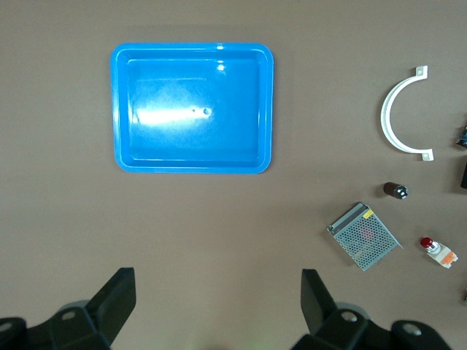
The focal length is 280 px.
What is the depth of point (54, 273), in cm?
67.5
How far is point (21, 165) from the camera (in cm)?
63.7
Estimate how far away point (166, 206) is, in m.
0.646
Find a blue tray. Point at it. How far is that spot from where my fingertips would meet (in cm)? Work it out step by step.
Where the fingertips would meet: at (218, 285), depth ≈ 16.4 cm
Blue tray: at (193, 102), depth ≈ 61.0 cm
Ahead = object depth - fingertip depth = 61.0 - 16.4 = 44.6 cm
Right of the fingertips ≈ -8.1 cm
Down from the fingertips ≈ -22.6 cm
Straight-line distance = sqrt(ahead^2 + right^2 + down^2) = sqrt(44.6^2 + (-8.1)^2 + (-22.6)^2) = 50.7 cm
